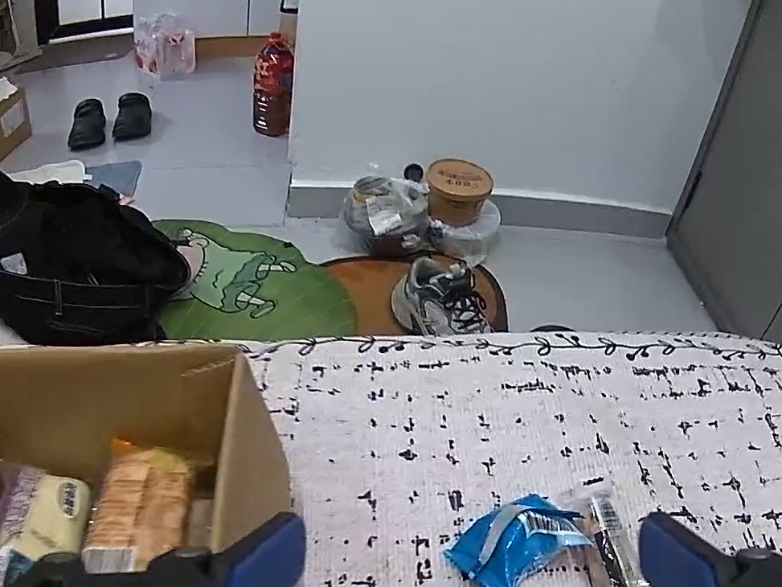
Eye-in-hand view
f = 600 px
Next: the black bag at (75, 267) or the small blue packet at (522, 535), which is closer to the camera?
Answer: It's the small blue packet.
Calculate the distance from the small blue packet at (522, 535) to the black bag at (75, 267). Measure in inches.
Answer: ~34.5 inches
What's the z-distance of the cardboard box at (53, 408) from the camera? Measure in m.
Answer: 0.209 meters, roughly.
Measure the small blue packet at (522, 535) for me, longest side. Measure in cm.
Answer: Approximately 5.3 centimeters.
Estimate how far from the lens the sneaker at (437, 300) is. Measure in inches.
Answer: 37.4 inches, roughly.
